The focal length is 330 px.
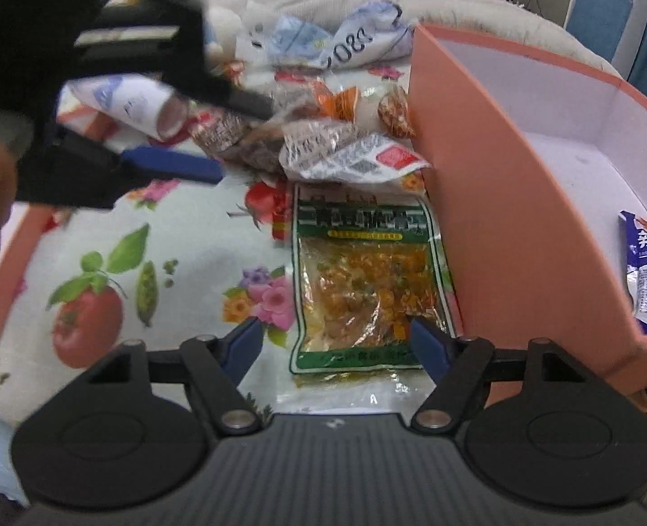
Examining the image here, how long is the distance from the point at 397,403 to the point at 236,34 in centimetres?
51.2

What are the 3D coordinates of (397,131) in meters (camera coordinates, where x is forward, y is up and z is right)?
(0.280, 0.118, 0.066)

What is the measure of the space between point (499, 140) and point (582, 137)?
0.357 meters

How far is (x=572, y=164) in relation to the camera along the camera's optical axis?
31.2 centimetres

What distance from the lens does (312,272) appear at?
0.694 feet

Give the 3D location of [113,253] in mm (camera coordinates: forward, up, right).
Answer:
(238, 6, -174)

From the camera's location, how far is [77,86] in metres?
0.300

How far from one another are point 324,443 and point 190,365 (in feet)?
0.139

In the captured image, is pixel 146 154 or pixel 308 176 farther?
pixel 308 176

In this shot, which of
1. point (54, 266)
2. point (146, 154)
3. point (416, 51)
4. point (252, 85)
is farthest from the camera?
point (252, 85)

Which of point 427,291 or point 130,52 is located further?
point 427,291

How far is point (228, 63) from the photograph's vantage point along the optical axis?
43.1 cm

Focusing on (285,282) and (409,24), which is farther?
(409,24)

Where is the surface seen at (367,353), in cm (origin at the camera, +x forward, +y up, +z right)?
(18.0, -5.0, 2.4)

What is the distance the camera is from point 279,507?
38mm

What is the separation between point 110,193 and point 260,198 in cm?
14.5

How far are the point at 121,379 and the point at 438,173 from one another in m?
0.241

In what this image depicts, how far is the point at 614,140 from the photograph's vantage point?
301 mm

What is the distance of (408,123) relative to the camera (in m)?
0.278

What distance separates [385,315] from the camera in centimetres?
19.3

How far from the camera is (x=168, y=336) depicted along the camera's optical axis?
0.196 metres

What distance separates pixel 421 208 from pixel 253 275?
134mm

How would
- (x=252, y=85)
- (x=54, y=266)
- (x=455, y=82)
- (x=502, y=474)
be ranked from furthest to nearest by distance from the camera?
(x=252, y=85) > (x=54, y=266) > (x=455, y=82) > (x=502, y=474)
